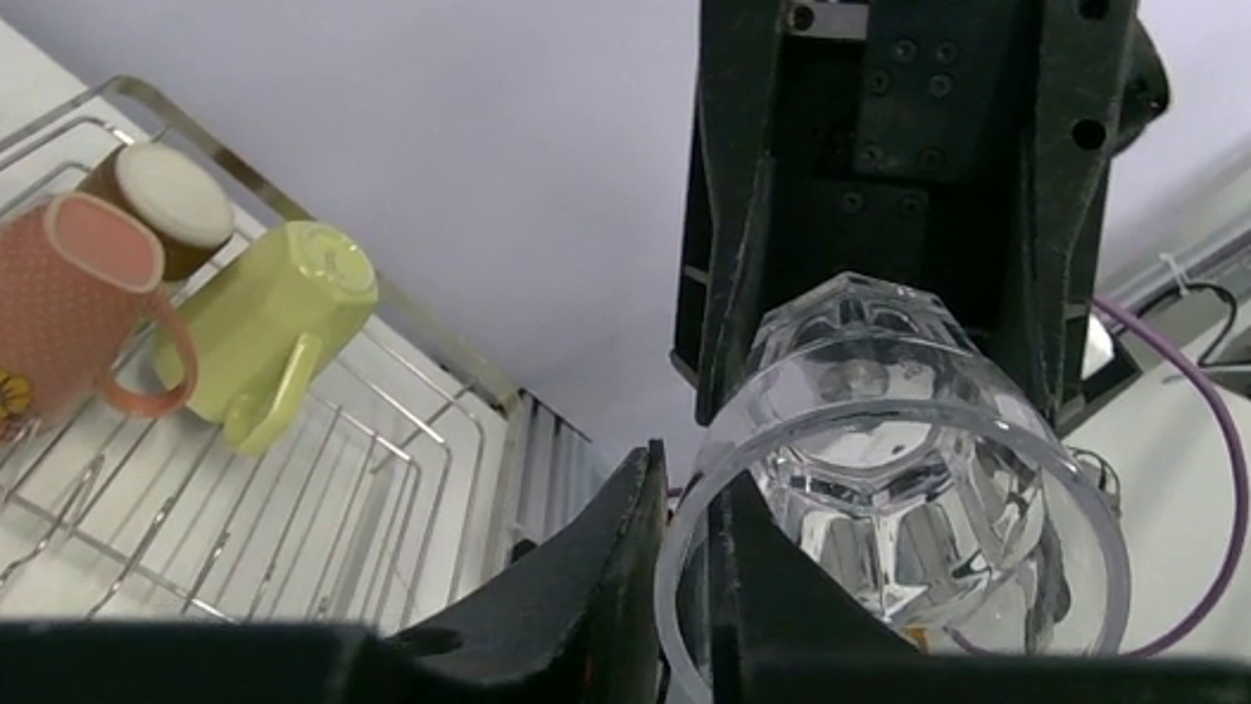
Which side of the pink handled mug at (63, 291), right or left in the camera view, faces away from the yellow-green mug at (279, 329)?
Left

With y pointing up, when moving the mouse from the brown cup to the yellow-green mug at (279, 329), is the vertical offset negative or positive?
Negative

